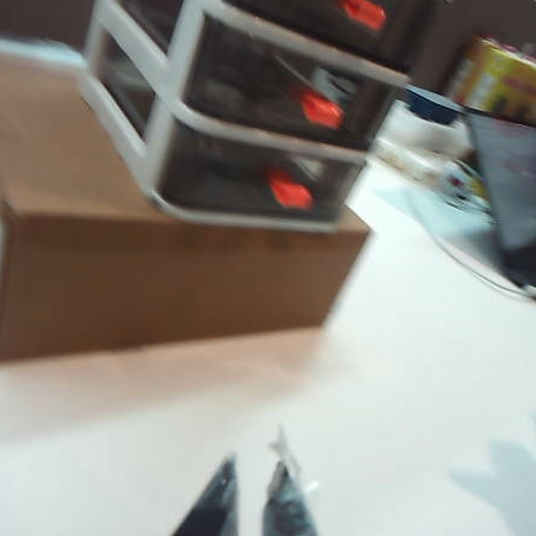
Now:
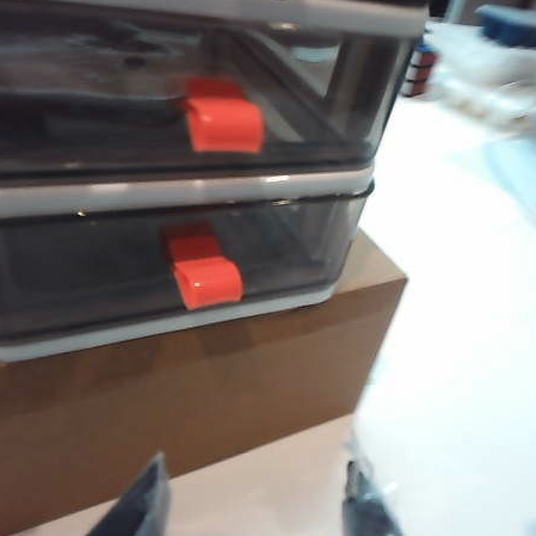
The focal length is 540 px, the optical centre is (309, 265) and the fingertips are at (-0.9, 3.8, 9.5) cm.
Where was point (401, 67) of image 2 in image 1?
[391, 101]
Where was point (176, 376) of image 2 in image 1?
[250, 258]
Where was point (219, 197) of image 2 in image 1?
[301, 150]
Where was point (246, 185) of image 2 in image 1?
[315, 147]
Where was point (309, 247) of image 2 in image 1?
[331, 193]
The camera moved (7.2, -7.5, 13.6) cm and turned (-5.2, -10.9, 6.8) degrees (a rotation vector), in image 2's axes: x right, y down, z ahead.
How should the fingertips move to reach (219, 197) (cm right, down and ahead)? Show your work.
Match in image 1: (301, 150)
Lens distortion: small
With the camera's turn undone = (301, 150) rotated by (5.2, 10.9, -6.8) degrees = (388, 91)
Shift in x = 388 − 219 = 169 px
Pixels from centre = 388 − 309 = 79 px
Depth = (focal length × move right − pixels from centre × move ahead) / shift = (540 × 7.2 − 79 × 13.6) / 169 = (3888 − 1074.4) / 169 = 2813.6 / 169 = 16.6 cm
Right of the camera = (x − centre x) × depth / focal length = (219 − 309) × 16.6 / 540 = -2.8 cm
Down from the camera = (y − centre y) × depth / focal length = (197 − 265) × 16.6 / 540 = -2.1 cm
Offset = (right, down, depth) − fingertips = (-2.8, -2.1, 16.6) − (-0.9, 3.8, 9.5) = (-1.9, -5.9, 7.1) cm
If I closed now, would that point be between the fingertips? no
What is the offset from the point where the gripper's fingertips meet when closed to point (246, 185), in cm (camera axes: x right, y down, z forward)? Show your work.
Match in image 1: (315, 147)
Lens distortion: small
With the camera's turn undone = (315, 147) rotated by (5.2, 10.9, -6.8) degrees = (403, 86)
Shift in x = 403 − 246 = 157 px
Pixels from centre = 403 − 309 = 94 px
Depth = (focal length × move right − pixels from centre × move ahead) / shift = (540 × 7.2 − 94 × 13.6) / 157 = (3888 − 1278.4) / 157 = 2609.6 / 157 = 16.6 cm
Right of the camera = (x − centre x) × depth / focal length = (246 − 309) × 16.6 / 540 = -1.9 cm
Down from the camera = (y − centre y) × depth / focal length = (185 − 265) × 16.6 / 540 = -2.5 cm
Offset = (right, down, depth) − fingertips = (-1.9, -2.5, 16.6) − (-0.9, 3.8, 9.5) = (-1.0, -6.3, 7.1) cm
If I closed now, would that point be between the fingertips? no
